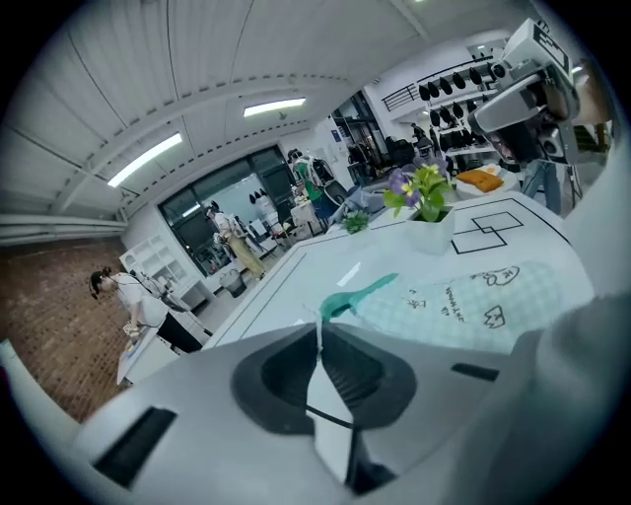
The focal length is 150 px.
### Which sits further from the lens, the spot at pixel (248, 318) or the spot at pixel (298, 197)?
The spot at pixel (298, 197)

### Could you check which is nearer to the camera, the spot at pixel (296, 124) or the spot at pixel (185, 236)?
The spot at pixel (185, 236)

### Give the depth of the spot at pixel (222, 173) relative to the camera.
3.12m

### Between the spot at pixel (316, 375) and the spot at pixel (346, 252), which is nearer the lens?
The spot at pixel (316, 375)

